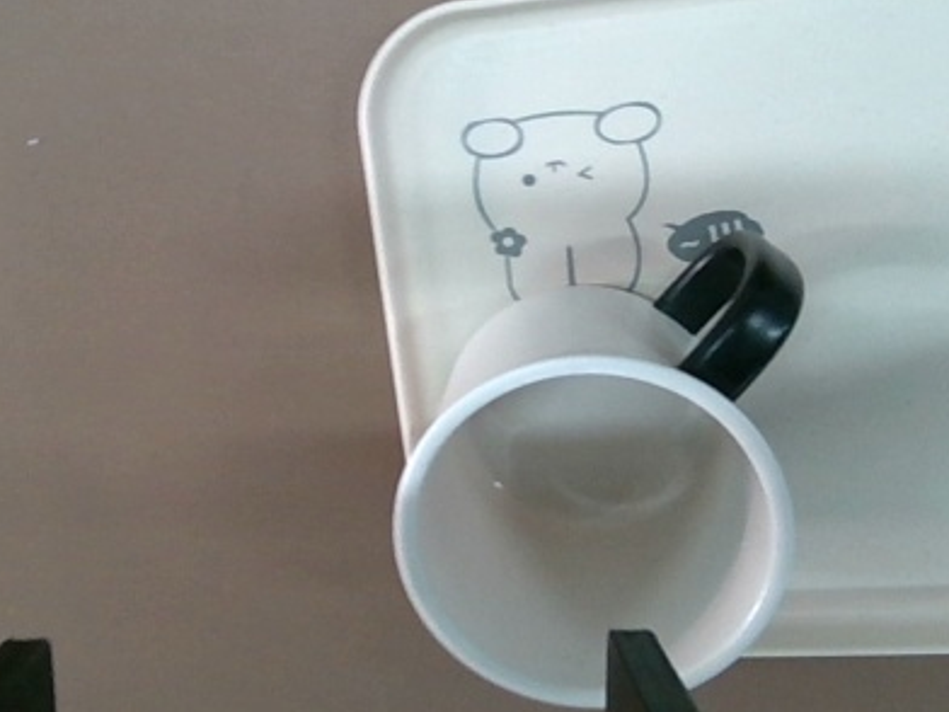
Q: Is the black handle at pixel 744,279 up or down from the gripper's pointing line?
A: Up
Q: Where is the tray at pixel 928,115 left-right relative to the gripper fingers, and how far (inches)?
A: Right 6.4 in
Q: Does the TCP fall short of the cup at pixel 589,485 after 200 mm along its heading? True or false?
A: False
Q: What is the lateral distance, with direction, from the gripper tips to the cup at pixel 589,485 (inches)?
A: Right 3.0 in
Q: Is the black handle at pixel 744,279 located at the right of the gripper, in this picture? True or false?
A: True
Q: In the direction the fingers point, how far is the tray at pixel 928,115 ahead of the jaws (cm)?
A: About 11.4 cm
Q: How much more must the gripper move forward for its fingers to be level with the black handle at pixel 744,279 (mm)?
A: About 70 mm
